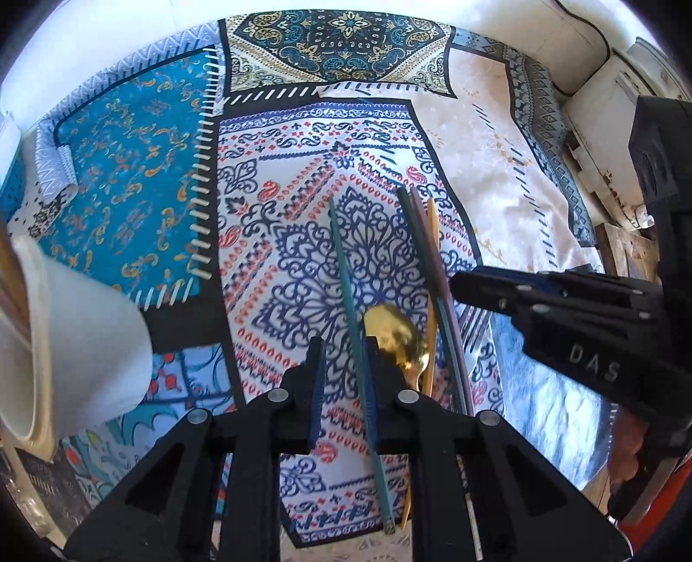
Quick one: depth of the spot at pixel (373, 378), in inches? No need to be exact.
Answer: 4 inches.
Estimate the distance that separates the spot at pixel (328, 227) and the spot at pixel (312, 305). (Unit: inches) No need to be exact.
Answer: 2 inches.
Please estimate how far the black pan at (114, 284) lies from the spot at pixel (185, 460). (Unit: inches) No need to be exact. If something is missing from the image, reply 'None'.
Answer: None
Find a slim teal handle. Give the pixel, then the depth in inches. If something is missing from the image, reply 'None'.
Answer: (346, 277), 6 inches
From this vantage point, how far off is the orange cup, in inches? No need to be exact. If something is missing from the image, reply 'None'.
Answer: None
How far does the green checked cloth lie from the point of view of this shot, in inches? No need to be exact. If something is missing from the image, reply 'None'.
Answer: None
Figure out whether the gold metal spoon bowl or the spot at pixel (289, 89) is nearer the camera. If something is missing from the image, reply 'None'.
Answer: The gold metal spoon bowl.
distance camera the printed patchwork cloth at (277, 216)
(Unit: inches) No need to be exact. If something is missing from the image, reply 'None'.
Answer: 6 inches.
